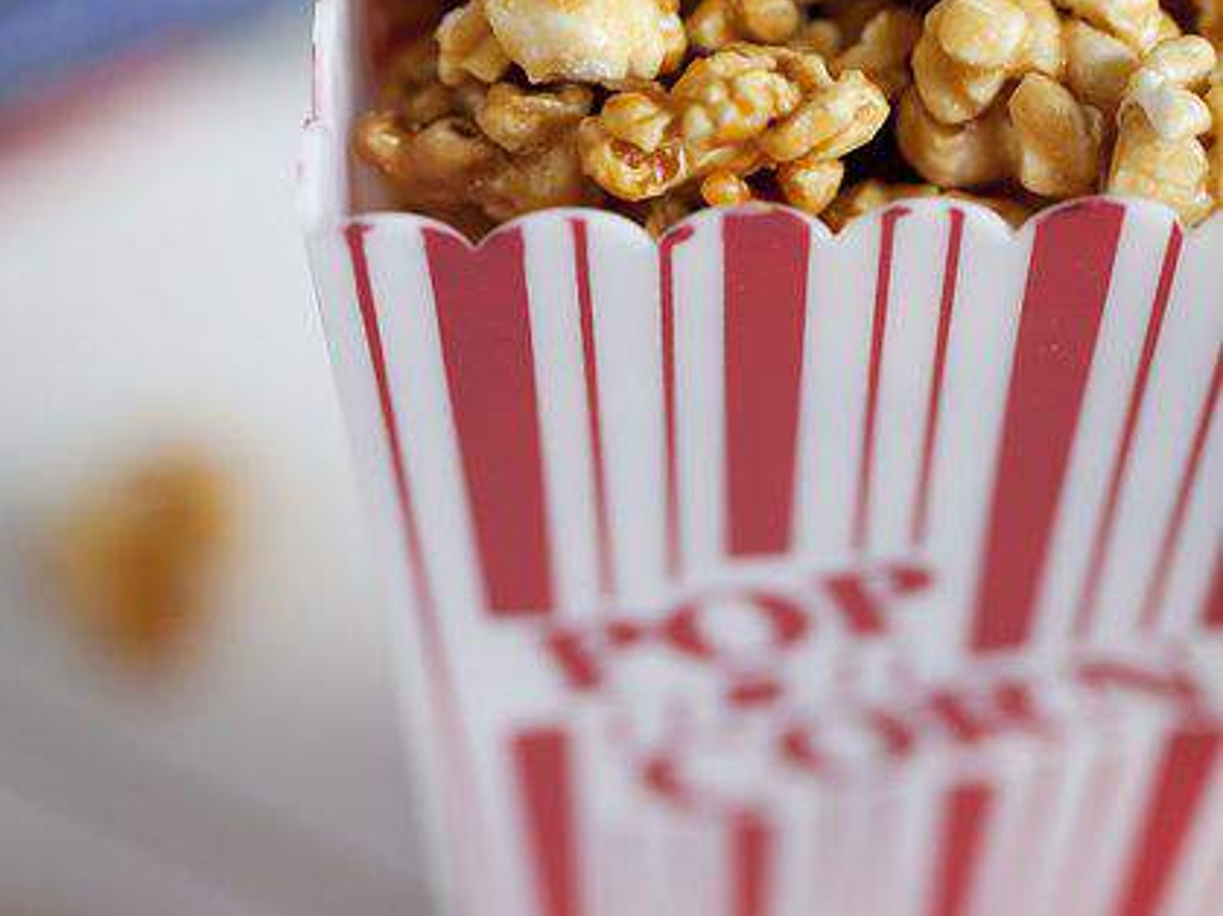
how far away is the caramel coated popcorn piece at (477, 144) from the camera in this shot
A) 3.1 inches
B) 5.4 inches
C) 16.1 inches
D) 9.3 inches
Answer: C
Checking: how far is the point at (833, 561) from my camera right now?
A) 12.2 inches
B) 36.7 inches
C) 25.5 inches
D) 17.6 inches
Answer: D
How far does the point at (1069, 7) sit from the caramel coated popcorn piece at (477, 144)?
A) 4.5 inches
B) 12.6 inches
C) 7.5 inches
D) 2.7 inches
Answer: D
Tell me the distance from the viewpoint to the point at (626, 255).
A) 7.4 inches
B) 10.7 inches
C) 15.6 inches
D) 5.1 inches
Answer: C
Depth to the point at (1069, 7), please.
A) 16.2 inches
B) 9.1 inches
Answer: A
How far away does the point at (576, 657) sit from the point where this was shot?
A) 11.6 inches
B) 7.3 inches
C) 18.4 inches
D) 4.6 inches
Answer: C
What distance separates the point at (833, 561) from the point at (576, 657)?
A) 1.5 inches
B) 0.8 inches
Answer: A
